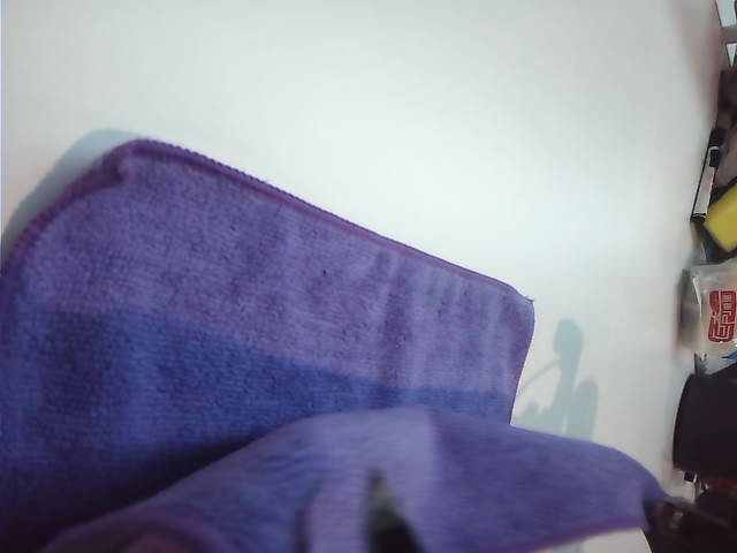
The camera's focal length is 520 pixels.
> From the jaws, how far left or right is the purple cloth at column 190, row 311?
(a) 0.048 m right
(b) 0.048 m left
b
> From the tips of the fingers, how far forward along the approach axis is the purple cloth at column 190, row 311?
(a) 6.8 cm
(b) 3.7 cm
a
